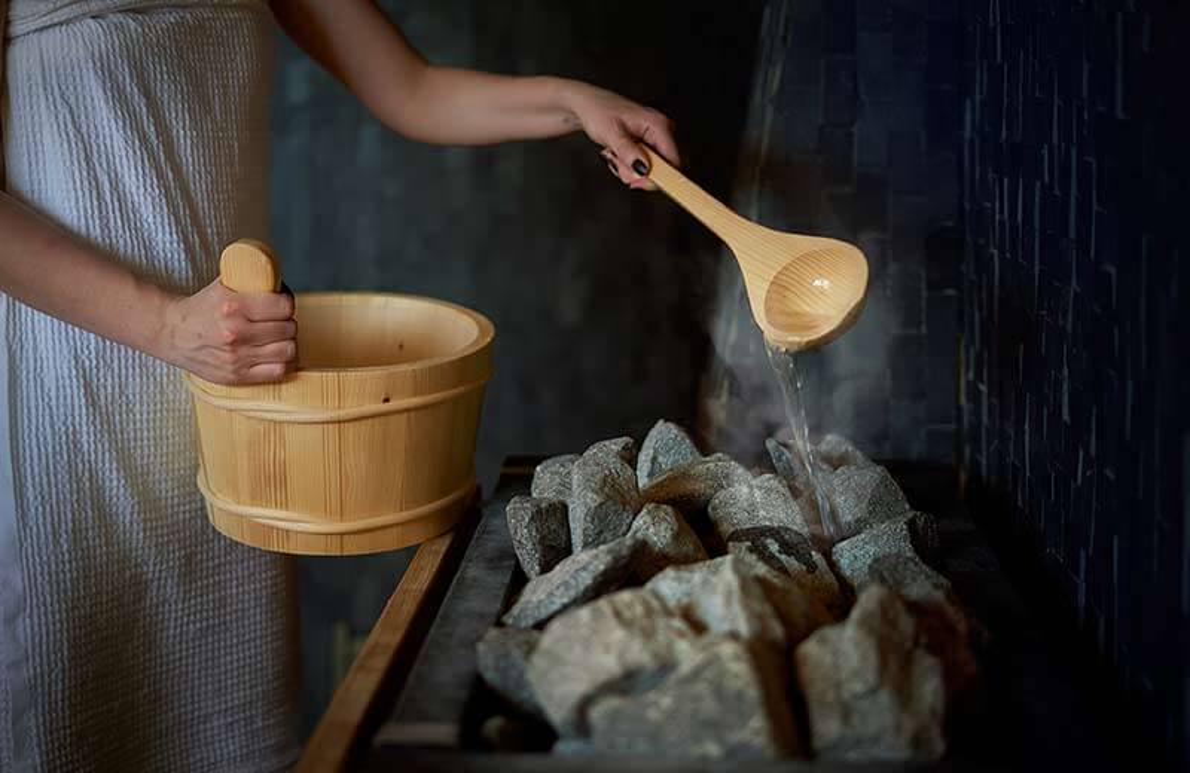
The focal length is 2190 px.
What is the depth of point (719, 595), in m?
1.505
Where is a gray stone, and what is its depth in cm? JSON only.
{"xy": [704, 709], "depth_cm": 141.2}
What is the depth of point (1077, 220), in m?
1.659
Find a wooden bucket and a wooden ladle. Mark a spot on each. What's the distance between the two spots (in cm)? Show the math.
Wooden bucket: at (345, 422), depth ~ 173.3 cm
Wooden ladle: at (778, 268), depth ~ 183.4 cm
Difference across the image ~ 37.3 cm
Depth difference = 183.4 - 173.3 = 10.1 cm
Straight-line distance = sqrt(difference across the image**2 + depth difference**2) = sqrt(37.3**2 + 10.1**2) = 38.6 cm
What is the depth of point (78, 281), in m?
1.760
